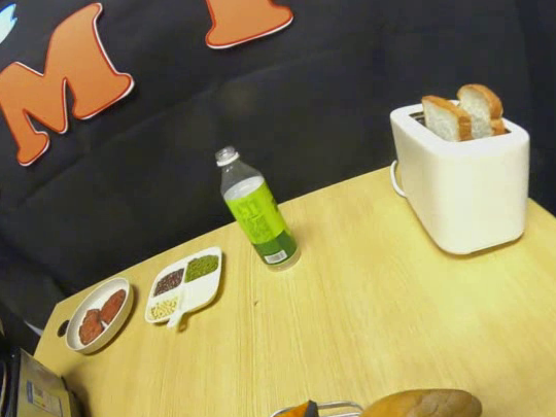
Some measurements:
<question>Camera distance of the small plate at (99, 315)?</question>
<answer>approximately 58.9 cm</answer>
<question>between the wooden table at (522, 338) and the green bottle at (255, 214) which is further from camera</question>
<answer>the green bottle</answer>
<question>Could you estimate how far the divided dish at (183, 285) is from the camera?</question>
<answer>approximately 53.7 cm</answer>
<question>Quick one: depth of the surface at (384, 352)?</question>
<answer>approximately 28.1 cm</answer>
<question>please estimate depth for the surface at (181, 171)</question>
<answer>approximately 66.0 cm</answer>
<question>Relative to the camera, is the white toaster at (464, 179) nearer than the surface at (387, 133)?</question>
<answer>yes</answer>
<question>depth from camera for the surface at (537, 82)</question>
<answer>approximately 49.6 cm</answer>
<question>Work out how far the surface at (135, 196) is from the camera's viewpoint.</question>
<answer>approximately 68.1 cm</answer>
